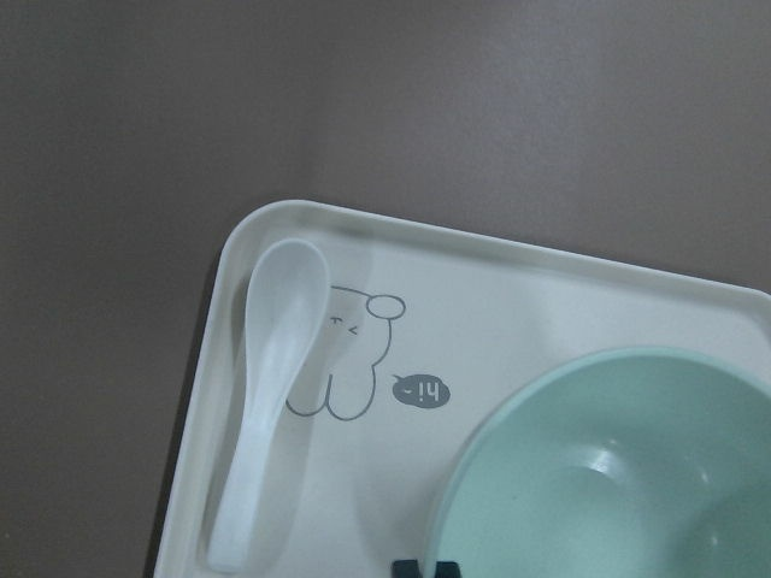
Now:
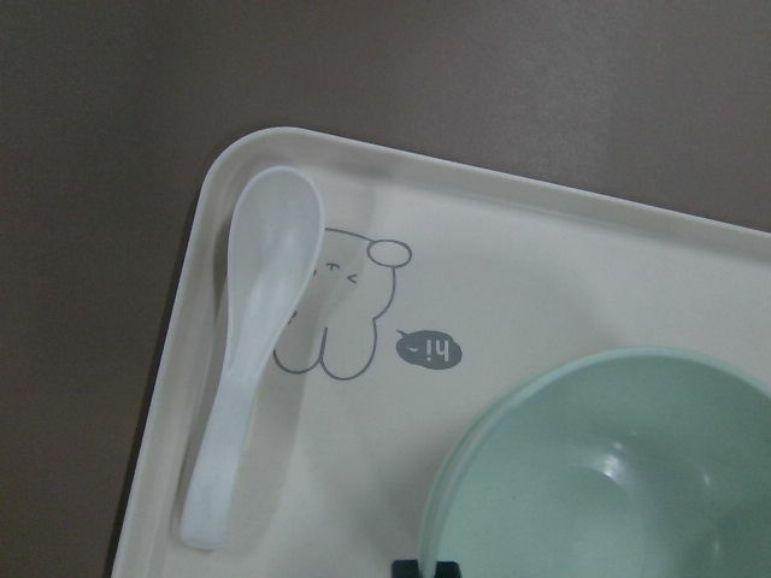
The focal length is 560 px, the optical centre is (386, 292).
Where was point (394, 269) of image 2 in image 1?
[390, 320]
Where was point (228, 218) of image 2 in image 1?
[244, 281]
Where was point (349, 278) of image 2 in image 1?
[351, 330]
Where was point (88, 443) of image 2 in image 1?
[125, 483]
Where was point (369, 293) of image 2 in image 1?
[368, 343]
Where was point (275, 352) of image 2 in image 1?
[288, 399]
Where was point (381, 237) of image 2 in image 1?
[378, 293]
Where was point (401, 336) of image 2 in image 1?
[397, 380]
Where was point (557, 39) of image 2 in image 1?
[532, 109]
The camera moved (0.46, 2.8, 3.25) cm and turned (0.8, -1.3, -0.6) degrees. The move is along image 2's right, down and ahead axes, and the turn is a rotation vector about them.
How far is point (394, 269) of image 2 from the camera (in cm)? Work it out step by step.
Same point in image 1: (390, 320)
Lens distortion: small
With the camera's turn undone = (390, 320) rotated by (-0.8, 1.3, 0.6) degrees = (402, 328)
Disparity in y = 328 - 269 = 59 px
Pixels from centre = 328 - 292 = 36 px
Depth = (focal length * move down - pixels from centre * move ahead) / disparity = (560 * 2.8 - 36 * 3.25) / 59 = (1568 - 117) / 59 = 1451 / 59 = 24.6 cm
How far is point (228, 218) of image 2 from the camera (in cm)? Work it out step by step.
Same point in image 1: (244, 281)
Lens distortion: small
With the camera's turn undone = (244, 281) rotated by (-0.8, 1.3, 0.6) degrees = (258, 287)
Disparity in y = 287 - 218 = 69 px
Pixels from centre = 287 - 292 = -5 px
Depth = (focal length * move down - pixels from centre * move ahead) / disparity = (560 * 2.8 - (-5) * 3.25) / 69 = (1568 - (-16.25)) / 69 = 1584.25 / 69 = 23.0 cm
